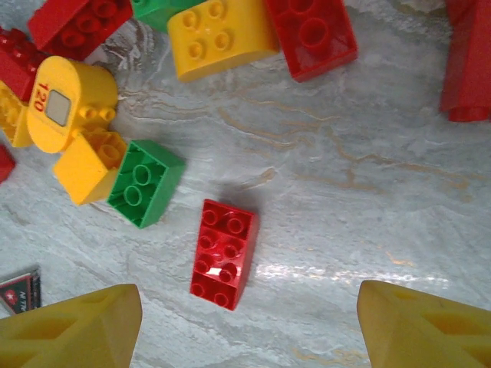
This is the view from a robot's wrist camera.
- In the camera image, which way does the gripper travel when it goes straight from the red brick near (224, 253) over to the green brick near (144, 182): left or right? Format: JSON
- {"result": "left"}
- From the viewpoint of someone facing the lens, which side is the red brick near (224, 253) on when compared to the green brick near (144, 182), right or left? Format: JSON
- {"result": "left"}
